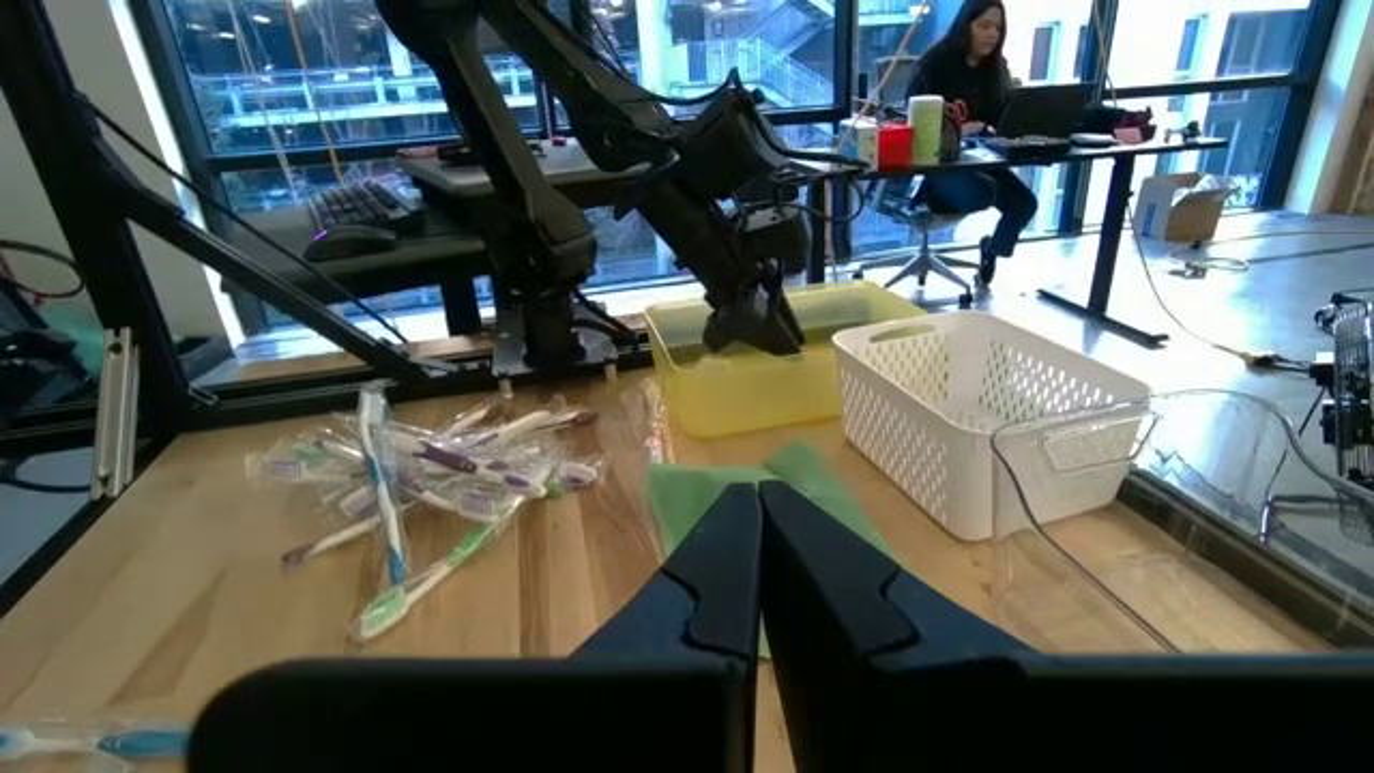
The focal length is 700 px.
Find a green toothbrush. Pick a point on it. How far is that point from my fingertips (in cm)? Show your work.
Where the fingertips would meet: at (768, 506), depth: about 10.9 cm
Green toothbrush: at (389, 608), depth: about 40.6 cm
Ahead = object depth - fingertip depth = 40.6 - 10.9 = 29.7 cm
Right of the fingertips: about -19.3 cm
Down from the fingertips: about 11.1 cm
Straight-line distance = sqrt(ahead^2 + right^2 + down^2) = sqrt(29.7^2 + (-19.3)^2 + 11.1^2) = 37.1 cm
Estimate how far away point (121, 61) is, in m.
2.743
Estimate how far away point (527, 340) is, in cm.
71.8
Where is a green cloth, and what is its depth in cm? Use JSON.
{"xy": [683, 486], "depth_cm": 48.5}
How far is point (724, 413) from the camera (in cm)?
58.2
